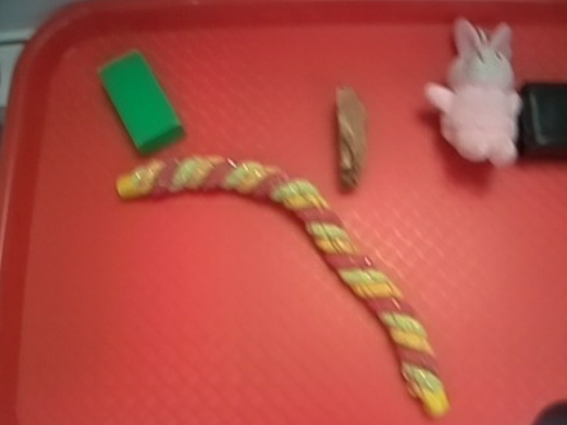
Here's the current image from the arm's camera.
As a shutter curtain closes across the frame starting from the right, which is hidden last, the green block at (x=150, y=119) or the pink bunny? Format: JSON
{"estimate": "the green block"}
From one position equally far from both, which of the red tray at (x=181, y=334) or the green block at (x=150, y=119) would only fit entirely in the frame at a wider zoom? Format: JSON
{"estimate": "the red tray"}
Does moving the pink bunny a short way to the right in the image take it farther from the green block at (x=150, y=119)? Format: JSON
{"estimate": "yes"}
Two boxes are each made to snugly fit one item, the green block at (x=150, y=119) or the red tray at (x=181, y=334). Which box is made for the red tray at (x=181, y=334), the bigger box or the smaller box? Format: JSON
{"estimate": "the bigger box"}
